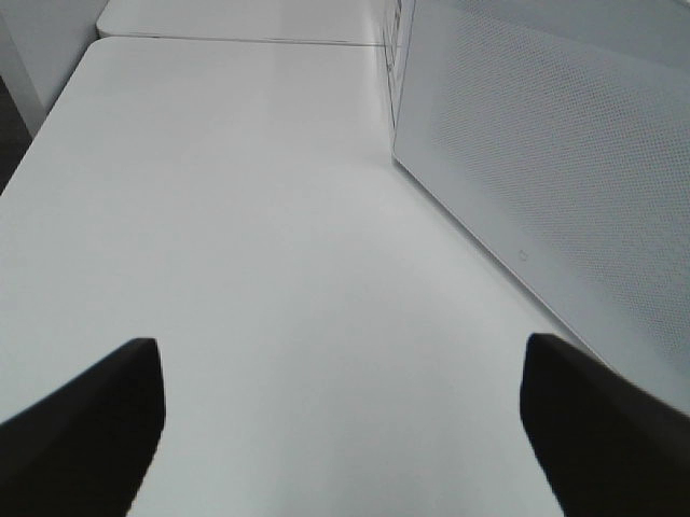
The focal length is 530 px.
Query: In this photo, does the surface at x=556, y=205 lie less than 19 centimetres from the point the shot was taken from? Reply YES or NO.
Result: NO.
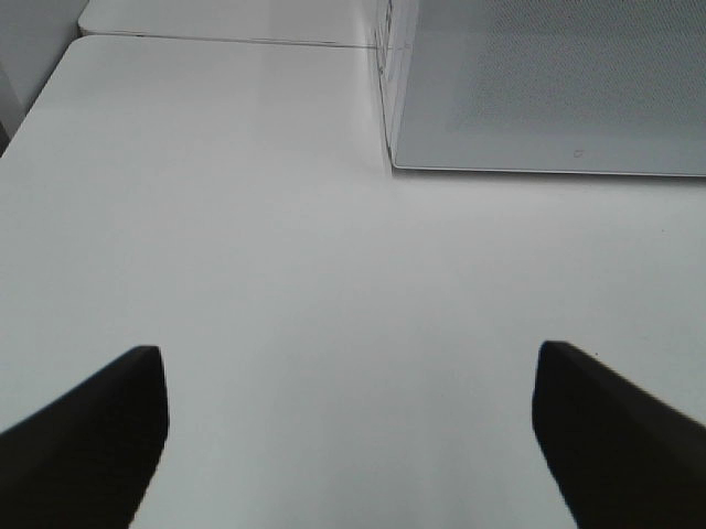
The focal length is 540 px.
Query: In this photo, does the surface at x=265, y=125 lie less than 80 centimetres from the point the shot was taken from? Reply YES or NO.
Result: YES.
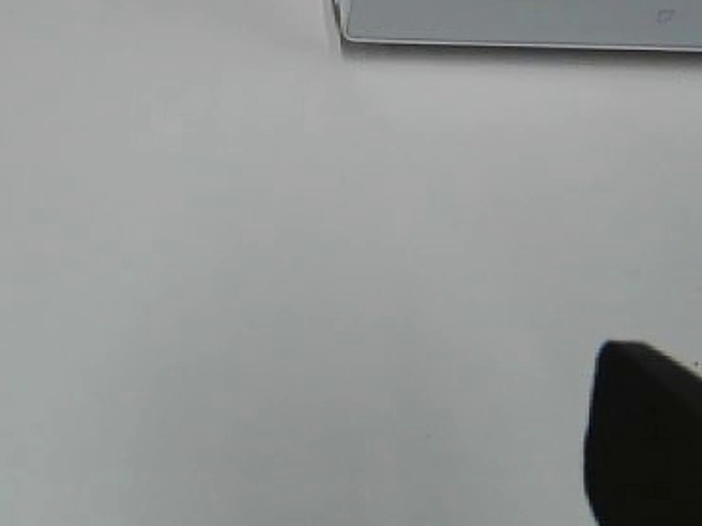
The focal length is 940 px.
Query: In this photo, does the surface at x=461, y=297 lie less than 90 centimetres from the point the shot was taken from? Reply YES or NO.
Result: YES.
